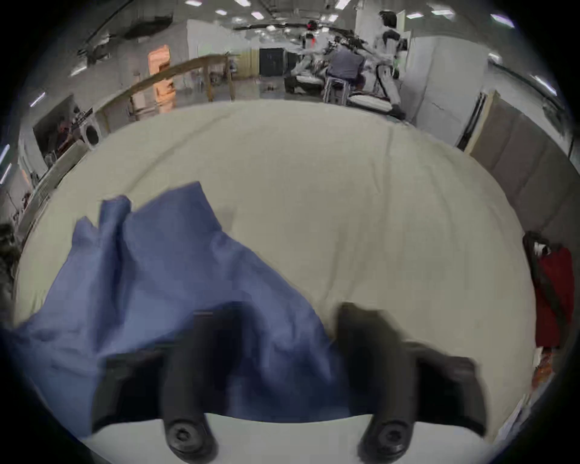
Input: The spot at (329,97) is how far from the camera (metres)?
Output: Approximately 2.066 metres
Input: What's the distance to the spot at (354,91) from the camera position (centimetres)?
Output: Approximately 151.9 centimetres
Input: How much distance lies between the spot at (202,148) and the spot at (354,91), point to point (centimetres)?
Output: Approximately 222.6 centimetres
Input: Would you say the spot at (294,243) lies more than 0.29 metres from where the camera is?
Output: No
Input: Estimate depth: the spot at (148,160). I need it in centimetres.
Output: Approximately 24.1 centimetres
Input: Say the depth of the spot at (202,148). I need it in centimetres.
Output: Approximately 24.5 centimetres
